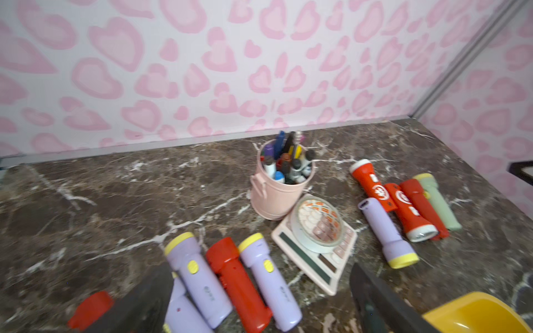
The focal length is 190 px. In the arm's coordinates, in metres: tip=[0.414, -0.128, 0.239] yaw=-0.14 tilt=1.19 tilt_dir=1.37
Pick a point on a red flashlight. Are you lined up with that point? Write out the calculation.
Red flashlight: at (254, 312)
Spot straight below the gripper: (237, 312)
Offset right in the image ≈ 0.022 m
Offset up in the image ≈ -0.001 m
Image right, in the arm's axes = (cos(yaw), sin(yaw)) = (cos(-0.14), sin(-0.14)) = (0.990, -0.140)
Image up, in the arm's axes = (-sin(yaw), cos(yaw)) = (0.140, 0.990)
Move = offset right · image right + offset up · image up = 0.022 · (0.990, -0.140) + (-0.001) · (0.140, 0.990) = (0.022, -0.004) m
Target = tip + move = (0.414, -0.128) + (0.022, -0.004) = (0.436, -0.132) m
Distance to move = √(0.022² + (-0.004)²) = 0.022 m
Lined up (within 0.02 m)? 0.022 ≥ 0.02, so no
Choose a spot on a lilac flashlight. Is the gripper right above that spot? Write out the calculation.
Lilac flashlight: at (400, 255)
Spot straight below the gripper: (237, 312)
Offset right in the image ≈ 0.269 m
Offset up in the image ≈ 0.074 m
Image right, in the arm's axes = (cos(yaw), sin(yaw)) = (cos(-0.14), sin(-0.14)) = (0.990, -0.140)
Image up, in the arm's axes = (-sin(yaw), cos(yaw)) = (0.140, 0.990)
Move = offset right · image right + offset up · image up = 0.269 · (0.990, -0.140) + 0.074 · (0.140, 0.990) = (0.277, 0.036) m
Target = tip + move = (0.414, -0.128) + (0.277, 0.036) = (0.691, -0.092) m
Distance to move = √(0.277² + 0.036²) = 0.279 m
Lined up (within 0.02 m)? 0.279 ≥ 0.02, so no
